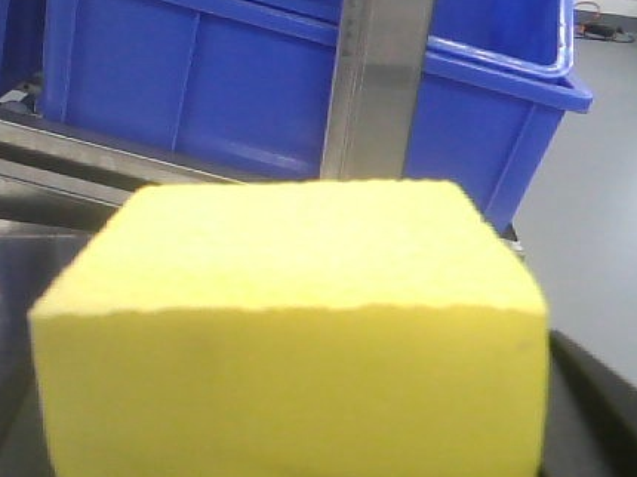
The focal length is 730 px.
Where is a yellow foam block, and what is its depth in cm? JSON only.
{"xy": [298, 371], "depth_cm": 7.5}
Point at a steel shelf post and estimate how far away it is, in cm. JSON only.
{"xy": [393, 0], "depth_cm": 50.7}
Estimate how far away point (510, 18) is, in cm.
78.4
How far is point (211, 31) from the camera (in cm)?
59.8
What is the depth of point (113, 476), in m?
0.081
